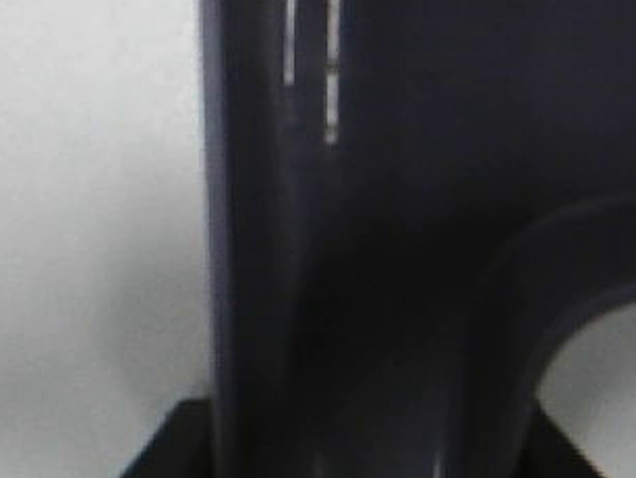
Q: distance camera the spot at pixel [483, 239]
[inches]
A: About 4.5 inches
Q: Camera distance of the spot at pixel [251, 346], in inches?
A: About 4.6 inches
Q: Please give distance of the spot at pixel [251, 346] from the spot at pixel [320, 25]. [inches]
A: About 1.4 inches
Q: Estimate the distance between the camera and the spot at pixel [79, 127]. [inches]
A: About 4.2 inches
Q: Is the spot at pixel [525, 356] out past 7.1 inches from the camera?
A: No
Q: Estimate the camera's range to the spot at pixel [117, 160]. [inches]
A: About 4.2 inches
